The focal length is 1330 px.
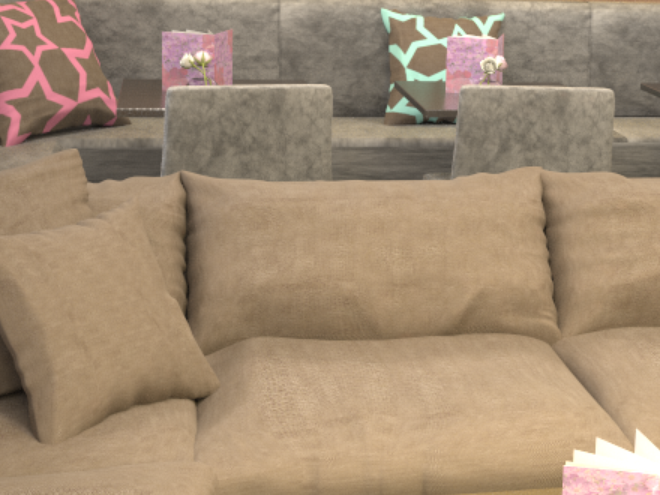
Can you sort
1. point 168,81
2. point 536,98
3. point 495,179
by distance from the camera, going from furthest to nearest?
point 168,81 → point 536,98 → point 495,179

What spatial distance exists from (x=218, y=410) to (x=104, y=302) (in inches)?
10.1

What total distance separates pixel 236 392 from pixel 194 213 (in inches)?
16.4

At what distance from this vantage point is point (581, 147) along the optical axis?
124 inches

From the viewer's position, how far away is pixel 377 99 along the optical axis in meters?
4.39

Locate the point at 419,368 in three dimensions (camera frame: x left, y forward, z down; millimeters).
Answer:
(-157, 2339, 210)

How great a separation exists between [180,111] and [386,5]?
151 centimetres

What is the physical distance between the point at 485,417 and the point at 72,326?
25.4 inches

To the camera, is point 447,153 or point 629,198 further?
point 447,153

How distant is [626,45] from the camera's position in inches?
175

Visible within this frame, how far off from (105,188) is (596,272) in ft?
3.04

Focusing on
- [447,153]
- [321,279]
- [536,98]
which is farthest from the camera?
[447,153]

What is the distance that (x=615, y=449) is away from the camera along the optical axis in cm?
159

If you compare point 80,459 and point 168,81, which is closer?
point 80,459

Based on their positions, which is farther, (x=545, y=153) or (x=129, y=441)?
(x=545, y=153)

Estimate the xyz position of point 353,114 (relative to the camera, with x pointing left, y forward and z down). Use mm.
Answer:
(-77, 4395, -439)

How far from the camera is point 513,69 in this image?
174 inches

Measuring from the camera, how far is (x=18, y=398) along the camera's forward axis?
2193 mm

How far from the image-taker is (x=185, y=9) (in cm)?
425

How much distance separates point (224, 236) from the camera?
96.2 inches

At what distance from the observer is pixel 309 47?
170 inches

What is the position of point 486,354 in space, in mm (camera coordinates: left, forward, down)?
(-283, 2402, 193)

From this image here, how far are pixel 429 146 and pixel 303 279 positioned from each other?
5.64 ft
